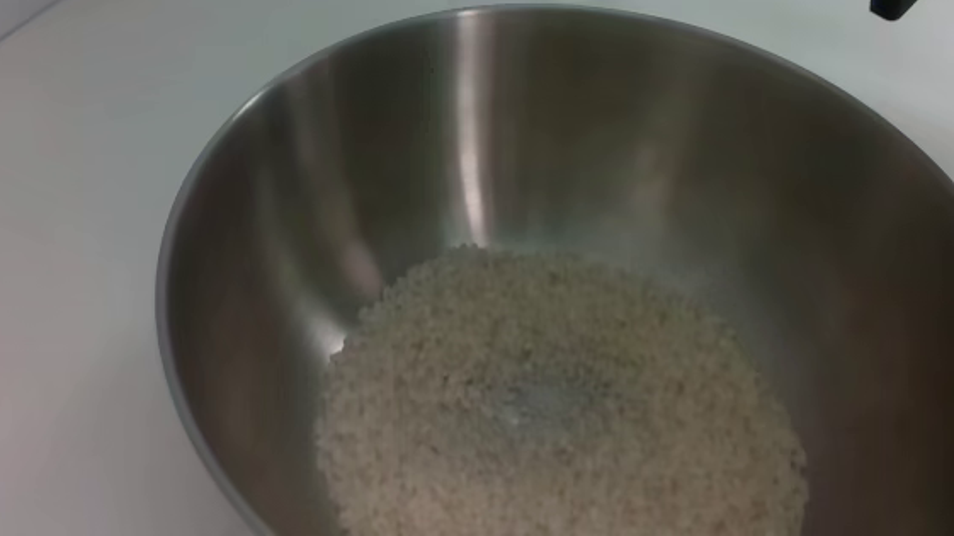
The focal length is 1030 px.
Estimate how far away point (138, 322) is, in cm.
36.1
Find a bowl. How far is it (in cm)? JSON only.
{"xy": [293, 162], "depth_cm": 33.0}
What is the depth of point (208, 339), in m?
0.287
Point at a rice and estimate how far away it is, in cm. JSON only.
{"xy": [563, 417], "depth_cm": 32.9}
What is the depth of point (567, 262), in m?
0.374
